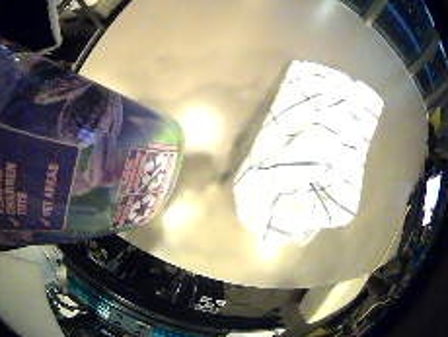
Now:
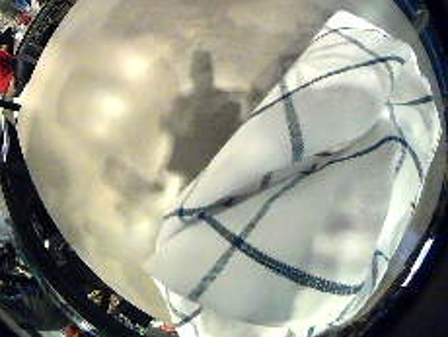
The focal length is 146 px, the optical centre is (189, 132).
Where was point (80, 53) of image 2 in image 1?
[134, 100]
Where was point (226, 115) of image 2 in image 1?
[250, 130]
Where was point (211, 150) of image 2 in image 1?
[247, 147]
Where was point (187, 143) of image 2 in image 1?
[236, 146]
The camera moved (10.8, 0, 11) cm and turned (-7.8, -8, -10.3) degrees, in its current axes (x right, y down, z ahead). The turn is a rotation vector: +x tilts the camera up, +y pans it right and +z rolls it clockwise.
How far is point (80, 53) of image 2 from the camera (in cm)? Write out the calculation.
Same point in image 1: (134, 100)
Lens distortion: too large to triangulate
Estimated depth: about 16.8 cm
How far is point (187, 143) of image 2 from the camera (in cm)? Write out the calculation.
Same point in image 1: (236, 146)
Lens distortion: small
With the camera's turn undone = (236, 146) rotated by (7.8, 8, 10.3) degrees = (257, 137)
Shift in x = 257 - 187 = 70 px
Pixels from centre = 257 - 189 = 68 px
Depth = (focal length * move right - pixels from centre * move ahead) / shift = (146 * 10.8 - 68 * 11) / 70 = (1576.8 - 748) / 70 = 828.8 / 70 = 11.8 cm
